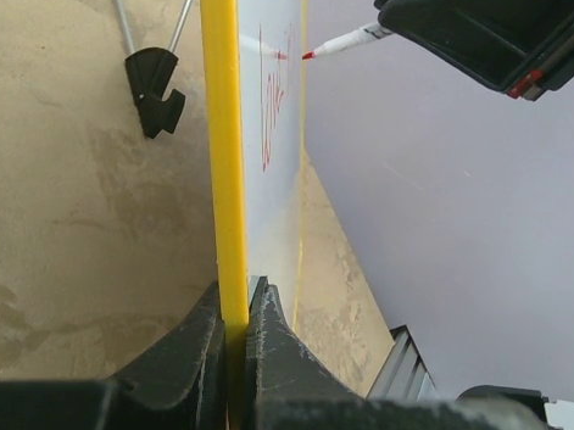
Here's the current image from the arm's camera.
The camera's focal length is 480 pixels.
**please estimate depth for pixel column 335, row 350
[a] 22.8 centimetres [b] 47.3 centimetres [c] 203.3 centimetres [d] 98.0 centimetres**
b

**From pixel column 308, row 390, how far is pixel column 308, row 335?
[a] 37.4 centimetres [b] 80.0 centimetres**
a

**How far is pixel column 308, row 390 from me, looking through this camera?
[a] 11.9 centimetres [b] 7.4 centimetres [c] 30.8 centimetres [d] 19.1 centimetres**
b

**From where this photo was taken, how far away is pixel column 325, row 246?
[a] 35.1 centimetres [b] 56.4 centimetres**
b

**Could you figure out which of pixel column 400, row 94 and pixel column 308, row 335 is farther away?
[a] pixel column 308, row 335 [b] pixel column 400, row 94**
b

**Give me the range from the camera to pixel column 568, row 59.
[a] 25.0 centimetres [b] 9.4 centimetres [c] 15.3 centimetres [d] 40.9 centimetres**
a

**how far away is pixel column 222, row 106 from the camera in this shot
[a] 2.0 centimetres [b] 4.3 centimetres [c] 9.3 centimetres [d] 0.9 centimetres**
c

